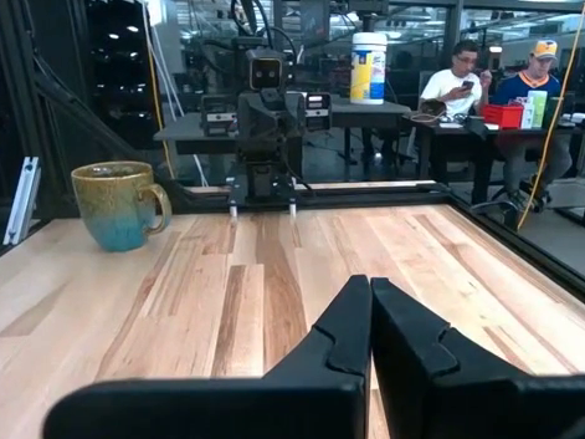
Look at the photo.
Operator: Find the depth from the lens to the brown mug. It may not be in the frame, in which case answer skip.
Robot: 0.55 meters, roughly.
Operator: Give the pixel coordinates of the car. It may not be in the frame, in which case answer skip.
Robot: skip
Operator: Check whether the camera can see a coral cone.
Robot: no
